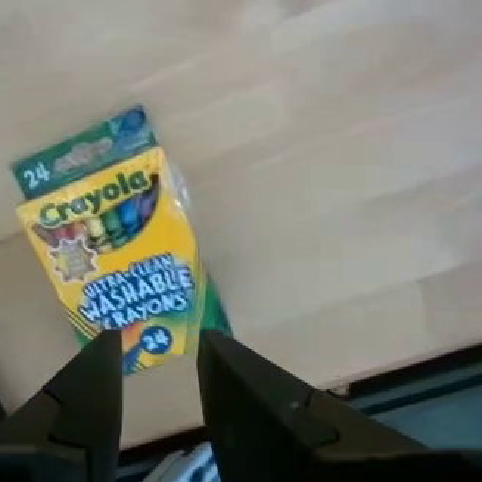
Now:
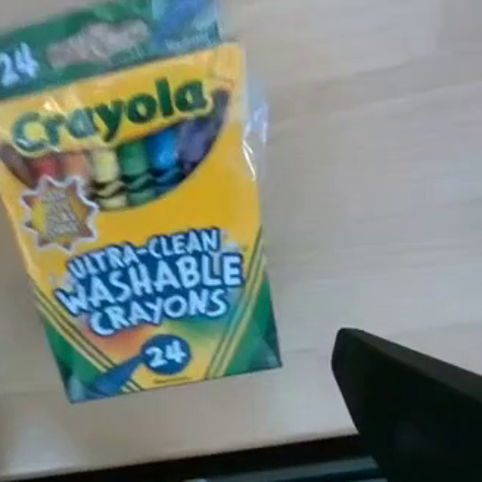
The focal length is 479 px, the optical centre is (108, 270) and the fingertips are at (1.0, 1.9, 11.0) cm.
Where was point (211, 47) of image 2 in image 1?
[145, 151]
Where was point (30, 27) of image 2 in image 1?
[42, 151]
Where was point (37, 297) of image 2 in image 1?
[68, 314]
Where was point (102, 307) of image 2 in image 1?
[109, 314]
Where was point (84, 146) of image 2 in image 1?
[82, 218]
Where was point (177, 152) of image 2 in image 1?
[136, 213]
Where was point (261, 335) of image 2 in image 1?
[214, 319]
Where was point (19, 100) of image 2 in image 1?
[41, 198]
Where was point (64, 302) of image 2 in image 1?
[85, 315]
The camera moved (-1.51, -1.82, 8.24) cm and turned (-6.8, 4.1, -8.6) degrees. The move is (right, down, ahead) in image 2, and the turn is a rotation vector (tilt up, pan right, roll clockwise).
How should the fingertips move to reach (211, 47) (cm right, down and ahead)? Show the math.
Same point in image 1: (145, 151)
Lens distortion: small
Without the rotation = (145, 151) rotated by (6.8, -4.1, 8.6) degrees = (134, 94)
Shift in x = 134 - 211 = -77 px
Pixels from centre = 134 - 108 = 26 px
Depth = (focal length * move right - pixels from centre * move ahead) / shift = (479 * (-1.51) - 26 * 8.24) / (-77) = (-723.29 - 214.24) / (-77) = -937.53 / (-77) = 12.2 cm
Right of the camera = (x - centre x) * depth / focal length = (211 - 108) * 12.2 / 479 = 2.6 cm
Down from the camera = (y - centre y) * depth / focal length = (47 - 270) * 12.2 / 479 = -5.7 cm
From the fingertips = (right, down, depth) - fingertips = (2.6, -5.7, 12.2) - (1.0, 1.9, 11.0) = (1.6, -7.6, 1.2) cm
Between the fingers? no
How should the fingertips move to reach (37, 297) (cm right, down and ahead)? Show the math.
Same point in image 1: (68, 314)
Lens distortion: small
Without the rotation = (68, 314) rotated by (6.8, -4.1, 8.6) degrees = (32, 248)
Shift in y = 248 - 297 = -49 px
Pixels from centre = 248 - 270 = -22 px
Depth = (focal length * move down - pixels from centre * move ahead) / shift = (479 * (-1.82) - (-22) * 8.24) / (-49) = (-871.78 - (-181.28)) / (-49) = -690.5 / (-49) = 14.1 cm
Right of the camera = (x - centre x) * depth / focal length = (37 - 108) * 14.1 / 479 = -2.1 cm
Down from the camera = (y - centre y) * depth / focal length = (297 - 270) * 14.1 / 479 = 0.8 cm
From the fingertips = (right, down, depth) - fingertips = (-2.1, 0.8, 14.1) - (1.0, 1.9, 11.0) = (-3.1, -1.1, 3.1) cm
Between the fingers? no
